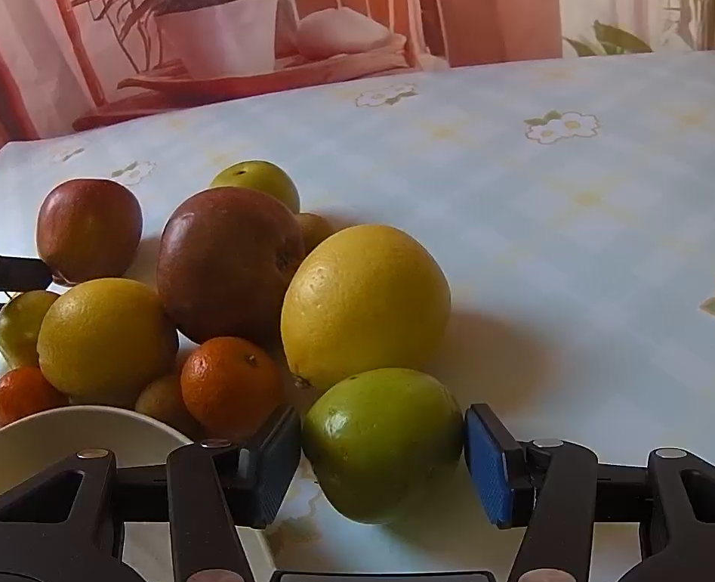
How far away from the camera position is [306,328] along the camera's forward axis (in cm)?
18.7

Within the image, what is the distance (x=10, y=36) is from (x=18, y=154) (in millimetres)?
171

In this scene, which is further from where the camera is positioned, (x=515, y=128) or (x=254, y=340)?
(x=515, y=128)

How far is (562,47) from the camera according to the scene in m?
0.47

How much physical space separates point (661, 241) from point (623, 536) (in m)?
0.14

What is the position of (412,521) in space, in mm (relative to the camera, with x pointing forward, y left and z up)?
(170, -17, -74)

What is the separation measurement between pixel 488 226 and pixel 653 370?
0.11m

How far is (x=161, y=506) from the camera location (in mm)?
88

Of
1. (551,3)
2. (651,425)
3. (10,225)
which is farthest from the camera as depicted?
(551,3)

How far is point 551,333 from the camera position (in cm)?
20.8

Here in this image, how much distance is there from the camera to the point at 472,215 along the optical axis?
271mm

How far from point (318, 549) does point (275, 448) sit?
0.251 feet

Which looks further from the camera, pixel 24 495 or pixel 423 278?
pixel 423 278

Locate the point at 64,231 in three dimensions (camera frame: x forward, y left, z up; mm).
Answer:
(270, 156, 31)

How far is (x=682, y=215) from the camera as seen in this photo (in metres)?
0.23

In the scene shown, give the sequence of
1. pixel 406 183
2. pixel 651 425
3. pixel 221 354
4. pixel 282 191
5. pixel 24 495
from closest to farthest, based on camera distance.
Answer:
pixel 24 495 → pixel 651 425 → pixel 221 354 → pixel 282 191 → pixel 406 183

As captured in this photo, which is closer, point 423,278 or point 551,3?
point 423,278

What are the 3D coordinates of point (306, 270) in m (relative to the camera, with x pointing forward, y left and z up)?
(0.193, 0.018, 0.007)

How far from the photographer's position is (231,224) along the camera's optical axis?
0.21 meters

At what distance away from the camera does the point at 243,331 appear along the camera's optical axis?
0.22 metres

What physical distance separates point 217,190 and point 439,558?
160mm

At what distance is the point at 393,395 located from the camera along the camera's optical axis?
0.13 m

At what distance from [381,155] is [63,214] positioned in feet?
0.61
